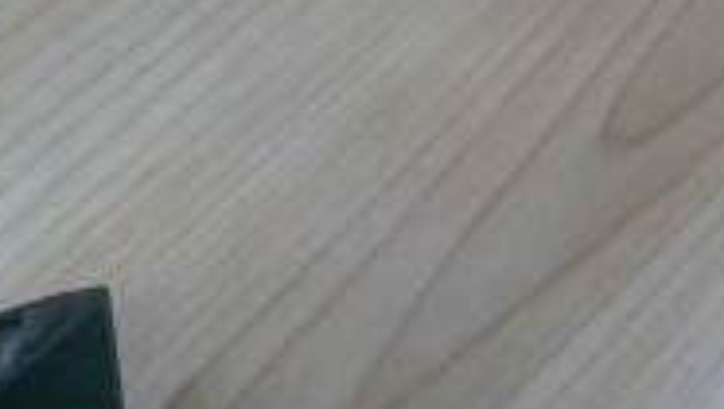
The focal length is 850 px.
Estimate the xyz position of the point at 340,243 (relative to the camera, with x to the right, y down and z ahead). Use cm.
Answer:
(-0.3, 0.5, 11.0)

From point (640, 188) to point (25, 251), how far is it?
81 millimetres

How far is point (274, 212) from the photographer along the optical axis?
113 millimetres

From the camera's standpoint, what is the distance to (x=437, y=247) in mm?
108

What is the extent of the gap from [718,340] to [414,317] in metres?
0.04

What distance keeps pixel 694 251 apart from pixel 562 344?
0.02m

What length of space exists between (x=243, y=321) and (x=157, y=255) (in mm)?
15

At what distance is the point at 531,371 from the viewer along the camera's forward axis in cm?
9.9

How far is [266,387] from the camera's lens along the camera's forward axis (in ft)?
0.33

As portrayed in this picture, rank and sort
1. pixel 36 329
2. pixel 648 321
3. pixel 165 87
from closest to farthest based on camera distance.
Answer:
pixel 36 329 < pixel 648 321 < pixel 165 87

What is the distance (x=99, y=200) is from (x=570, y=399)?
0.07m

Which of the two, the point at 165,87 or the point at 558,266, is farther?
the point at 165,87

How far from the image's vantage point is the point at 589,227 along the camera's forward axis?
0.11 m

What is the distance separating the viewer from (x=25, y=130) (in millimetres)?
124

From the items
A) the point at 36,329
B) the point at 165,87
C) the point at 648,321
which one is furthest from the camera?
the point at 165,87

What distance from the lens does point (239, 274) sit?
0.11 meters

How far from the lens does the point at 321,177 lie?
0.12 meters

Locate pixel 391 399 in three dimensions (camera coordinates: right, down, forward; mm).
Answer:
(4, 23, 99)

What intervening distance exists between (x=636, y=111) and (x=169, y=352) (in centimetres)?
7.0

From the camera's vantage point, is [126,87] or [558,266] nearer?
[558,266]

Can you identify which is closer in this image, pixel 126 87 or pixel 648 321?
pixel 648 321

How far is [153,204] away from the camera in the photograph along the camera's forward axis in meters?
0.12

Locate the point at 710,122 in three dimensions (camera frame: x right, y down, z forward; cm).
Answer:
(4.8, -1.1, 11.4)
